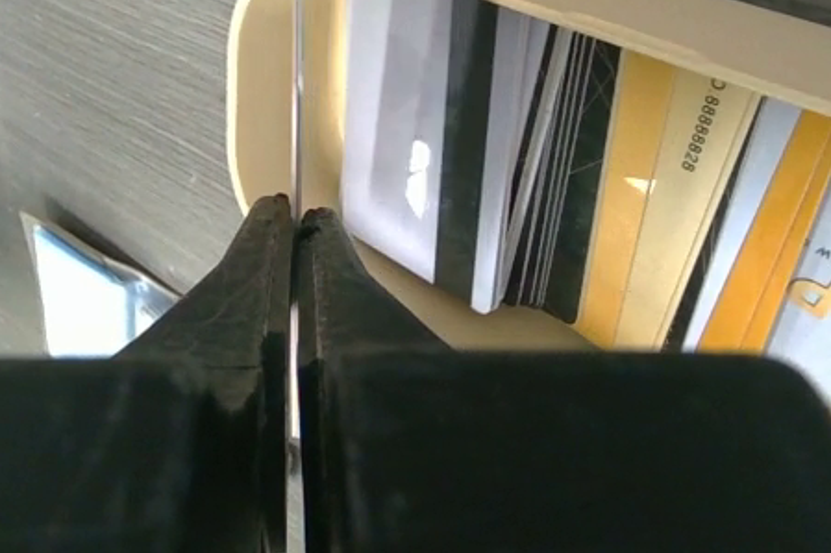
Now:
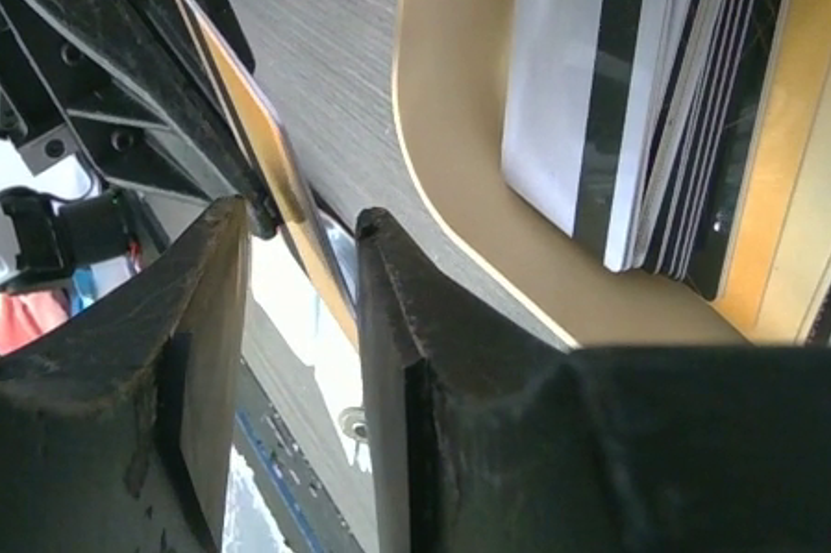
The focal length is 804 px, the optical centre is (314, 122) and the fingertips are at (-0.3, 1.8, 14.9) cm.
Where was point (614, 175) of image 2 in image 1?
[475, 227]
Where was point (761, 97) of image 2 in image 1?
[606, 145]
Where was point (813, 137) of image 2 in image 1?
[656, 178]
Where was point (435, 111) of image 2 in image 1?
[275, 176]
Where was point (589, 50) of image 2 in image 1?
[438, 111]
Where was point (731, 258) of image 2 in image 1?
[588, 285]
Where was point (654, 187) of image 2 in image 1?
[512, 233]
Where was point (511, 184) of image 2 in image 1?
[358, 234]
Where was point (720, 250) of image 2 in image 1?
[577, 280]
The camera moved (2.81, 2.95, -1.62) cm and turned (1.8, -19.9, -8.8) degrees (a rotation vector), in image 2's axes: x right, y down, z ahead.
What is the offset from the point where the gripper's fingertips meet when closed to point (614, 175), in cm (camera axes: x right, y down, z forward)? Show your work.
Same point in image 1: (475, 227)
Lens distortion: small
With the camera's turn undone = (475, 227) rotated by (-1.8, 19.9, 8.8) degrees = (778, 320)
Parallax in x = 778 - 614 = 164 px
Pixels from centre = 778 - 314 = 464 px
Depth = (focal length * move right - pixels from centre * move ahead) / parallax = (804 * 2.81 - 464 * (-1.62)) / 164 = (2259.24 - (-751.68)) / 164 = 3010.92 / 164 = 18.4 cm
Right of the camera = (x - centre x) * depth / focal length = (614 - 314) * 18.4 / 804 = 6.9 cm
Down from the camera = (y - centre y) * depth / focal length = (175 - 122) * 18.4 / 804 = 1.2 cm
Offset = (right, down, depth) - fingertips = (6.9, 1.2, 18.4) - (-0.3, 1.8, 14.9) = (7.2, -0.6, 3.5) cm
Between the fingers? no
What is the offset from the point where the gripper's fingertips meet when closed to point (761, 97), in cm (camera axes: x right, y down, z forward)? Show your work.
Same point in image 1: (606, 145)
Lens distortion: small
With the camera's turn undone = (606, 145) rotated by (-1.8, 19.9, 8.8) degrees = (974, 258)
Parallax in x = 974 - 761 = 213 px
Pixels from centre = 974 - 314 = 660 px
Depth = (focal length * move right - pixels from centre * move ahead) / parallax = (804 * 2.81 - 660 * (-1.62)) / 213 = (2259.24 - (-1069.2)) / 213 = 3328.44 / 213 = 15.6 cm
Right of the camera = (x - centre x) * depth / focal length = (761 - 314) * 15.6 / 804 = 8.7 cm
Down from the camera = (y - centre y) * depth / focal length = (97 - 122) * 15.6 / 804 = -0.5 cm
Offset = (right, down, depth) - fingertips = (8.7, -0.5, 15.6) - (-0.3, 1.8, 14.9) = (9.0, -2.3, 0.7) cm
Between the fingers? no
